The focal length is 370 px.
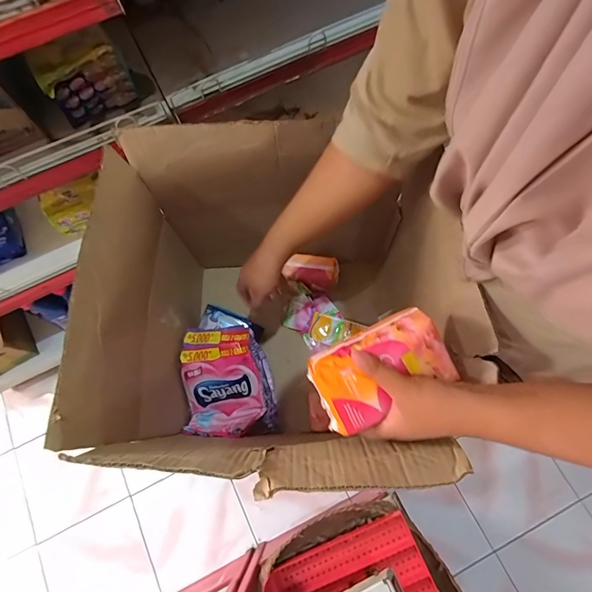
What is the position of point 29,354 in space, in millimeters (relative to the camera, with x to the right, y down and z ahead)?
(-796, 175, 1115)

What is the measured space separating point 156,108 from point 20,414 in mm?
1113

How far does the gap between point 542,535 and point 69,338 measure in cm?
129.8

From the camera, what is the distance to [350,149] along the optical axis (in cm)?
39.3

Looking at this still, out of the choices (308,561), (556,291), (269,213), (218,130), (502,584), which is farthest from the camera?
(502,584)

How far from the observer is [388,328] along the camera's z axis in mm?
384

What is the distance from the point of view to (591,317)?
0.215 meters

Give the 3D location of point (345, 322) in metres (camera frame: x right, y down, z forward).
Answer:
(0.104, 0.055, 0.783)

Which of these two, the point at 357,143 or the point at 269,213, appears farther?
the point at 269,213

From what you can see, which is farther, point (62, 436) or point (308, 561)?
point (308, 561)

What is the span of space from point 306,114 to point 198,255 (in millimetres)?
540

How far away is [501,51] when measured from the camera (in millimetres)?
201

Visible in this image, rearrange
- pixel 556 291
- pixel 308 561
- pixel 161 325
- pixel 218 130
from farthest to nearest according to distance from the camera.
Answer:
pixel 308 561 > pixel 161 325 > pixel 218 130 > pixel 556 291

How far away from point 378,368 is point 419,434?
0.075m

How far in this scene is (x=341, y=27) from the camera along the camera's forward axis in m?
0.755

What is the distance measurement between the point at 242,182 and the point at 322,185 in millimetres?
172

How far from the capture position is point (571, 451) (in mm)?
299

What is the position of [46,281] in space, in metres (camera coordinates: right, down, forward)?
(-0.607, -0.035, 0.908)

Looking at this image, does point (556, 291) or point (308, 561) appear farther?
point (308, 561)

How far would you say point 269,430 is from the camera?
71.5cm

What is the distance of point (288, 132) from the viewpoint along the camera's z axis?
1.561 ft

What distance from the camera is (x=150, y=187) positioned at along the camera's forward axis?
563 mm

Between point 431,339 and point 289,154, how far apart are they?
0.310 metres
